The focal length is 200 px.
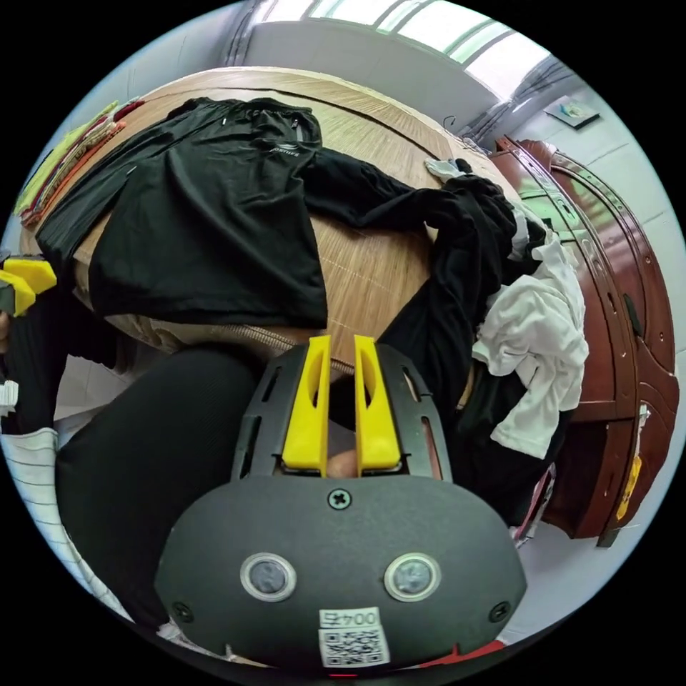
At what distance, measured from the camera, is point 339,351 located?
0.654 ft

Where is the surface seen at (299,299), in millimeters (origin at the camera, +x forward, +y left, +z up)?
(187, 44, 49)

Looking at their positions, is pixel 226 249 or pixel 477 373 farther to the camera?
pixel 477 373

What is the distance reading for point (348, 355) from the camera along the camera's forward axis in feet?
0.663

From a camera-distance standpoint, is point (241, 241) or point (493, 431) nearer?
point (241, 241)

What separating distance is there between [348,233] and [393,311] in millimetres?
120

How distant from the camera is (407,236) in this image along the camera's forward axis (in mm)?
280

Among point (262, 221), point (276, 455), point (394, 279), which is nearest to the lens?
point (276, 455)

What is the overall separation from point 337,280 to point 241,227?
129 millimetres

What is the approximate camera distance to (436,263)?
0.809 ft

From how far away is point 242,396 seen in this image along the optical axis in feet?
0.511

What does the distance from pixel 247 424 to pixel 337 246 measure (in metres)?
0.223

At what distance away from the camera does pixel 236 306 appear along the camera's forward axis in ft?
0.561

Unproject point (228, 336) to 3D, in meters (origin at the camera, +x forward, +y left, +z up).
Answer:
(0.179, 0.117, 0.014)

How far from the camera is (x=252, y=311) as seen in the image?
0.176 metres

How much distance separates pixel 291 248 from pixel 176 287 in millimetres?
129

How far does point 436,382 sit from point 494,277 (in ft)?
0.653

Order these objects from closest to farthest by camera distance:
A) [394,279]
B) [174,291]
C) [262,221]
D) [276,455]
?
[276,455], [174,291], [262,221], [394,279]

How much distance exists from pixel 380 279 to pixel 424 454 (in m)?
0.218

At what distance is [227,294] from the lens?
0.170 metres

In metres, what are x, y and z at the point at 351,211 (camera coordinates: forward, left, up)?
(0.235, -0.008, 0.190)

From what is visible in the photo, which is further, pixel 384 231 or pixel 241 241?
pixel 384 231

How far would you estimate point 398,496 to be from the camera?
4.5 cm
